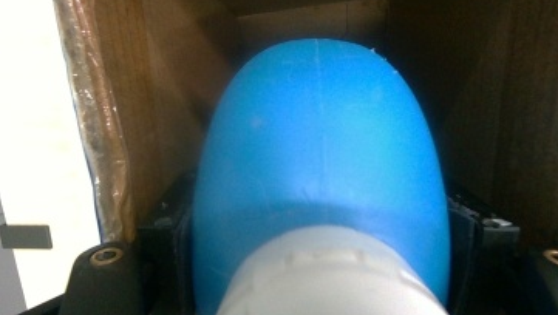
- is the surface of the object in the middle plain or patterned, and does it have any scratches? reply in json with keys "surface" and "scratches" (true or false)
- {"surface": "plain", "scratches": true}
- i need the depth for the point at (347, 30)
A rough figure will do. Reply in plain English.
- Measured from the camera, the point at (347, 30) is 8 inches away.
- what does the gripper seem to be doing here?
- handling a bottle in a cardboard box
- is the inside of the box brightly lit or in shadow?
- mostly in shadow
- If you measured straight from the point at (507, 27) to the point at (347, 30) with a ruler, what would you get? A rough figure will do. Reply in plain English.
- The Euclidean distance from the point at (507, 27) to the point at (347, 30) measures 5 inches.
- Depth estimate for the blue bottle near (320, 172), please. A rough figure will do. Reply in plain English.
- The depth of the blue bottle near (320, 172) is 3 inches.
